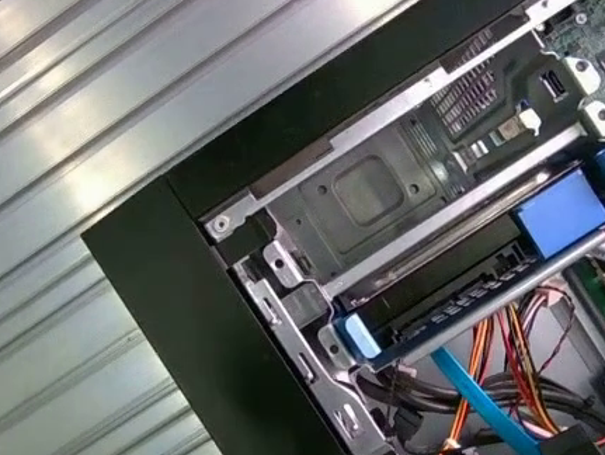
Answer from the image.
Input: Determine whether the disk at 494,292 is positioned at a distance of less than 44 centimeters from the camera. Reply YES or NO.
Output: YES
Input: i need the depth for point 48,152
Tell me briefly.
Output: That's 36.6 centimeters.
Input: Out of point 296,309 and point 559,388, which one is the farther away? Tell me briefly.
Output: I think point 559,388.
Input: Assess if point 442,193 is at a larger distance from the camera than point 586,416. Reply YES or NO.
Output: YES
Input: Less than 10 centimeters between the lens and point 572,121? Reply YES or NO.
Output: NO
